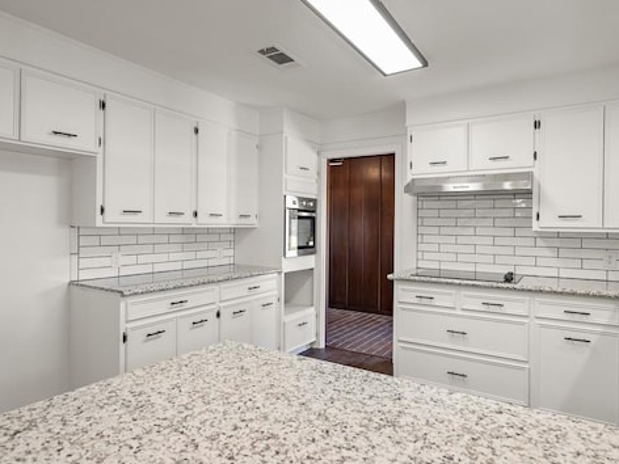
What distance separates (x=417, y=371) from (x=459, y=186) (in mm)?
1467

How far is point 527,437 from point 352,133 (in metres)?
3.78

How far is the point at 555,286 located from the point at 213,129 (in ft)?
9.48

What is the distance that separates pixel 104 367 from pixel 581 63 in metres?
3.71

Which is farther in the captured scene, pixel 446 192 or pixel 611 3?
pixel 446 192

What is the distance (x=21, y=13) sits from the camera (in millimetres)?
2214

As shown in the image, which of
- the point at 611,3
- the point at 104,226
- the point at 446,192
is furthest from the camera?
the point at 446,192

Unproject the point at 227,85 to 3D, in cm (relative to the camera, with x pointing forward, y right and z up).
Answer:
(332, -66, 118)

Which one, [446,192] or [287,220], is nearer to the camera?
[446,192]

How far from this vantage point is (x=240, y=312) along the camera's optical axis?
11.2 ft

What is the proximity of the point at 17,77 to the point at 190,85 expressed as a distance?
1.29m

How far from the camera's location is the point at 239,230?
4163 mm

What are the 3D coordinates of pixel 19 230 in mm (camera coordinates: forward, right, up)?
(2543, -1818, 12)

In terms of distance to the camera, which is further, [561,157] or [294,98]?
[294,98]

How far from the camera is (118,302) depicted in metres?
2.49

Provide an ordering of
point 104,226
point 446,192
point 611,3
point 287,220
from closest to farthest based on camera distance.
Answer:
point 611,3, point 104,226, point 446,192, point 287,220

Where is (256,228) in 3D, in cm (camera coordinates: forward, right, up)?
(405, -53, 3)

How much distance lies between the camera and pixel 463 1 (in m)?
2.08

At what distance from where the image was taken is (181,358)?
1241mm

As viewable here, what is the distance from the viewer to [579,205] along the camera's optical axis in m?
2.94

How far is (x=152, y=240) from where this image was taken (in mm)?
3367

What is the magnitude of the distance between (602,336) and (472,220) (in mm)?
1306

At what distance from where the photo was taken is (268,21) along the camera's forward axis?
2.28 m
